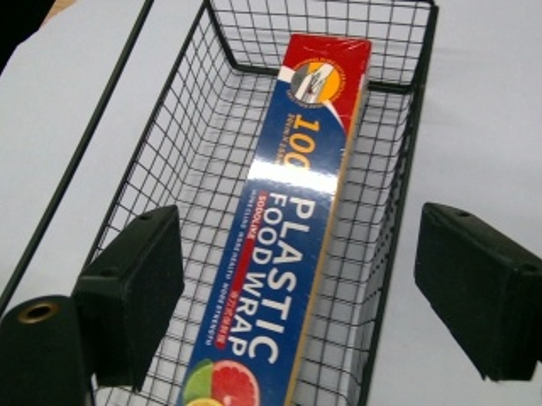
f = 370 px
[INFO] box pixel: (292, 229)
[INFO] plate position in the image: not in view
